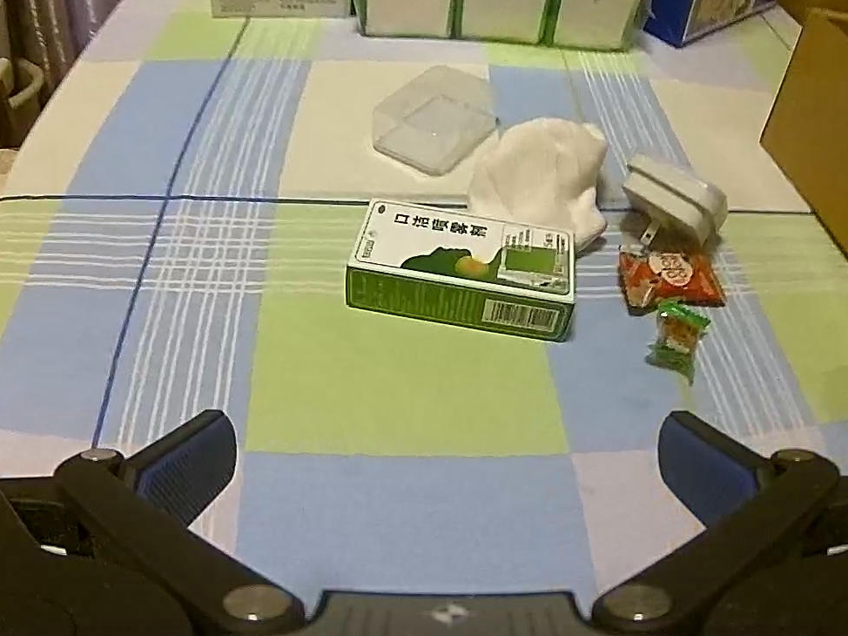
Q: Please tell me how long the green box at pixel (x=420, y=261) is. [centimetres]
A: Around 11.3 cm long.
